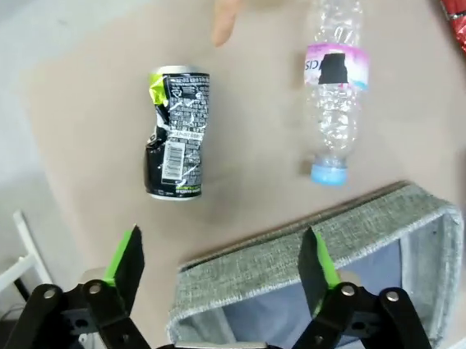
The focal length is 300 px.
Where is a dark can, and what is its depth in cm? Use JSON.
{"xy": [176, 132], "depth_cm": 23.8}
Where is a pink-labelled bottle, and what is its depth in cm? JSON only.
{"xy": [336, 87], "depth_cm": 21.4}
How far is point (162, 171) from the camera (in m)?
0.236
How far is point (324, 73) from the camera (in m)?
0.217
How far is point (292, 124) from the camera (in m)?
0.270
